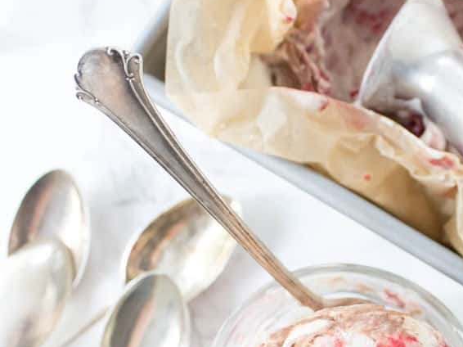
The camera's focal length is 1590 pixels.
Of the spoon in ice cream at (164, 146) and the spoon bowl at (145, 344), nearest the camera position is the spoon in ice cream.
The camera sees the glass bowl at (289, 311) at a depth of 52.3 cm.
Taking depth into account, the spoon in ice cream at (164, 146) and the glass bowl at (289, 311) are 9.3 cm apart.
